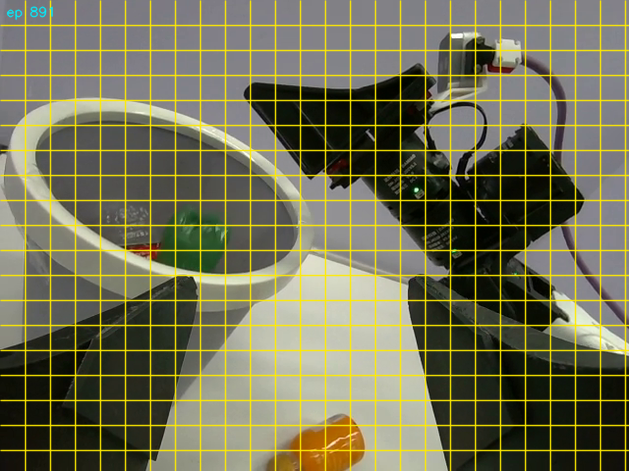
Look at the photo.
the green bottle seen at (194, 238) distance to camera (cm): 34
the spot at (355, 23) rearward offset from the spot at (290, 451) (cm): 16
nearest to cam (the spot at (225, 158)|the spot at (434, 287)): spot at (434, 287)
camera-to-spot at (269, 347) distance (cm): 60
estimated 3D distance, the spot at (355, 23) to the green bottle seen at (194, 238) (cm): 48
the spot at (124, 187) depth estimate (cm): 42
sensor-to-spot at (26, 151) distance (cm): 26
